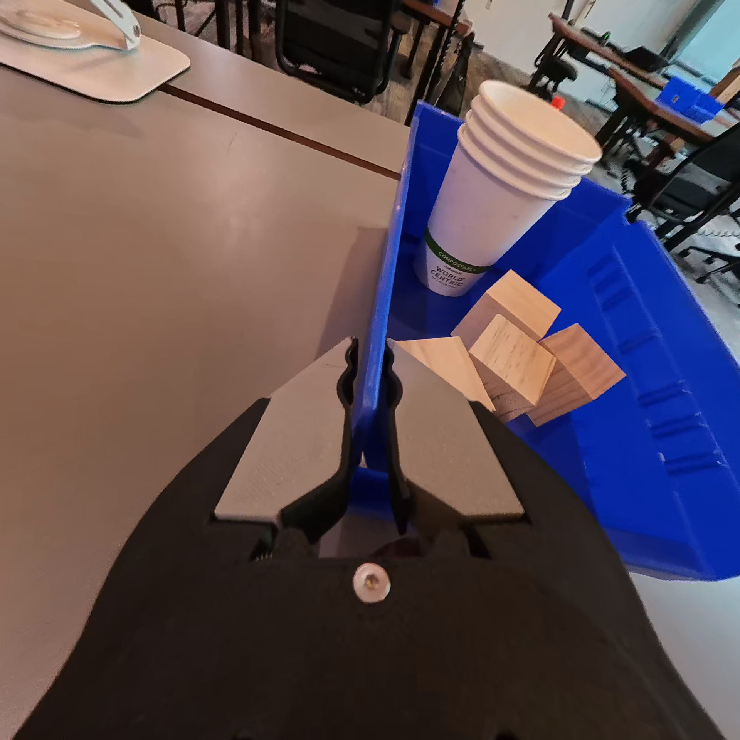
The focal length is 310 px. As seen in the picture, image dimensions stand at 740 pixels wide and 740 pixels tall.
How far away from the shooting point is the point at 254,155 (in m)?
0.32

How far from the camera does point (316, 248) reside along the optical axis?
275 millimetres

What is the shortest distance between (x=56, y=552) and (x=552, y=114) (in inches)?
14.66

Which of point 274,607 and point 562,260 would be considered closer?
point 274,607

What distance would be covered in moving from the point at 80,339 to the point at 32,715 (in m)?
0.19

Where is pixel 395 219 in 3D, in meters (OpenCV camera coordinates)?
(0.013, -0.077, 0.160)

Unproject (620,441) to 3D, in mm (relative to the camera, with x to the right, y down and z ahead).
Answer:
(178, 50, 220)

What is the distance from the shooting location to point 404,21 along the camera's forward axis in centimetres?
141.7

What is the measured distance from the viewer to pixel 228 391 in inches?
7.33

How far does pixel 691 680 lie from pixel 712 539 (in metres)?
0.09

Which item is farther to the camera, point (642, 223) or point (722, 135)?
point (722, 135)

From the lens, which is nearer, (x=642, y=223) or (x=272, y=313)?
(x=272, y=313)

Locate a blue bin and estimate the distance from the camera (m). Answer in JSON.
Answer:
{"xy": [660, 360], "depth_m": 0.217}

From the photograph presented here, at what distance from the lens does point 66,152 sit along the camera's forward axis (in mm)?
245

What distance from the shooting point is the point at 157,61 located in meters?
0.35

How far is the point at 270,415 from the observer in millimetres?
89

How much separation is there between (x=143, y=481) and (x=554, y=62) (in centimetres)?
504.9

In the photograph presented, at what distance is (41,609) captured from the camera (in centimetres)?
12.0
